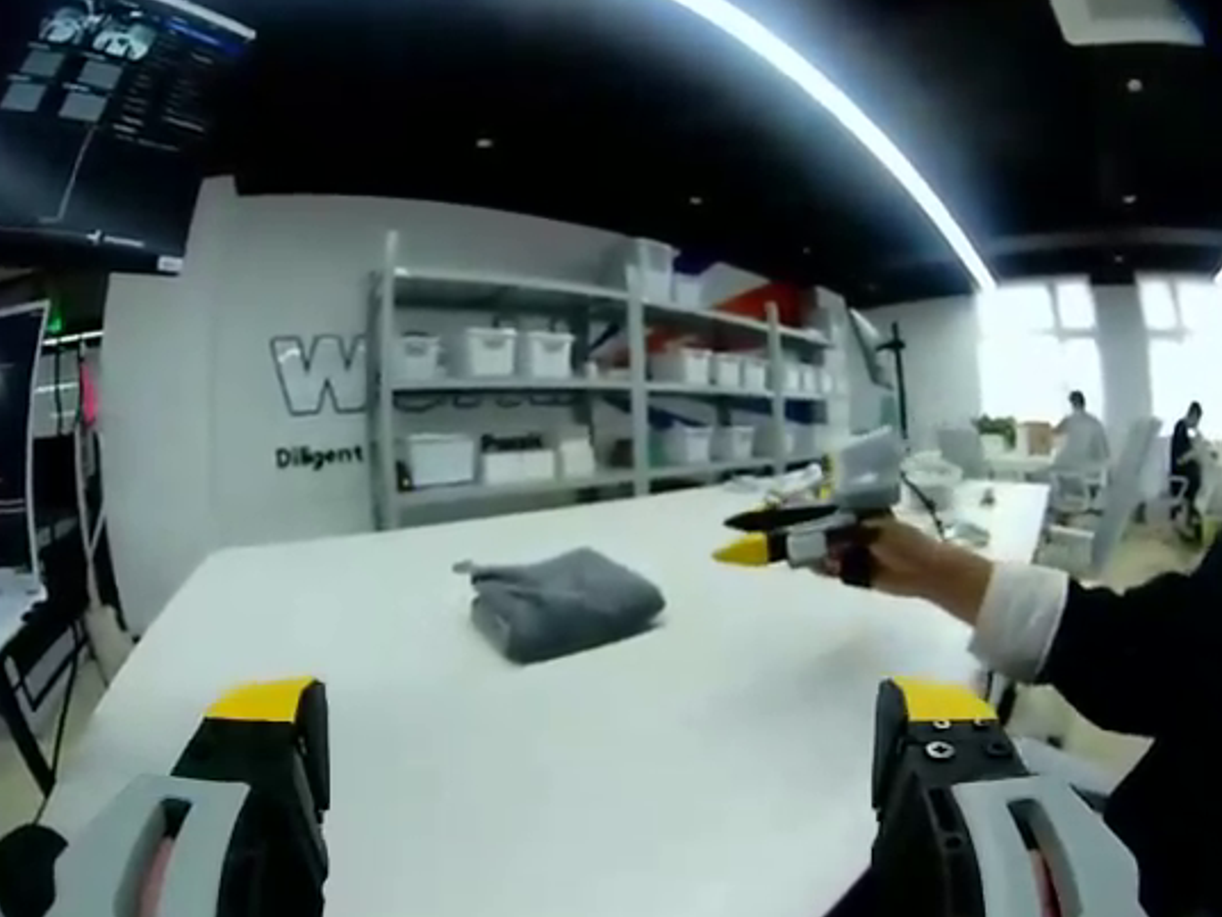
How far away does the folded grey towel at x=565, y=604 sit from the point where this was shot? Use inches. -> Maybe 19.9 in.
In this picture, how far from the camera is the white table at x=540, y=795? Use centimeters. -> Close to 26.6 cm.
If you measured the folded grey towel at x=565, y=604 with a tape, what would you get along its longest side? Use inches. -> around 9.2 in
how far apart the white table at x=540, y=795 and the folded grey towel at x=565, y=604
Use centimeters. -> 25.0 cm or so.
